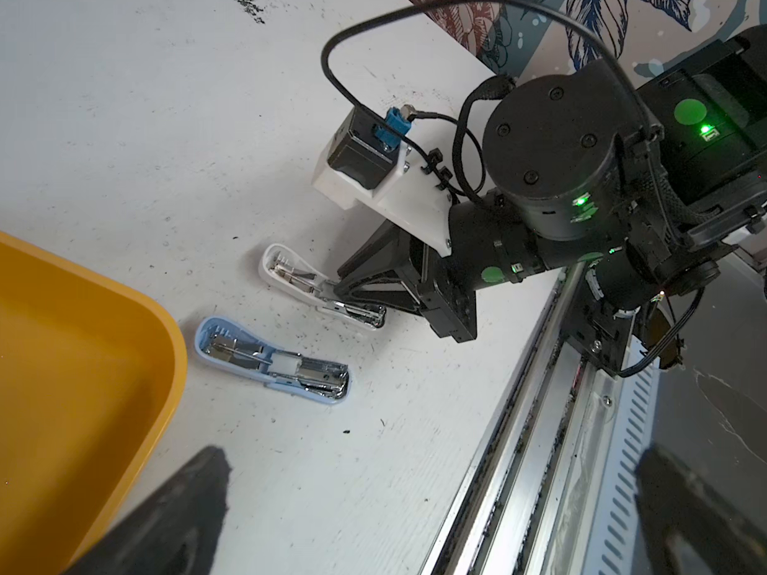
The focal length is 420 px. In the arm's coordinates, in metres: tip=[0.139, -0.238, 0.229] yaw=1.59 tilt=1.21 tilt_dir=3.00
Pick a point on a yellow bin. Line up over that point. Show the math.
Yellow bin: at (13, 367)
Spot straight below the gripper: (280, 559)
Gap right in the image ≈ -0.170 m
Gap up in the image ≈ 0.080 m
Image right, in the arm's axes = (cos(yaw), sin(yaw)) = (cos(1.59), sin(1.59)) = (-0.019, 1.000)
Image up, in the arm's axes = (-sin(yaw), cos(yaw)) = (-1.000, -0.019)
Move = gap right × image right + gap up × image up = -0.170 × (-0.019, 1.000) + 0.080 × (-1.000, -0.019) = (-0.077, -0.172) m
Goal = tip + move = (0.139, -0.238) + (-0.077, -0.172) = (0.062, -0.410) m
Length of the move = √((-0.077)² + (-0.172)²) = 0.188 m
Lined up to begin with (within 0.02 m)? 0.188 ≥ 0.02, so no
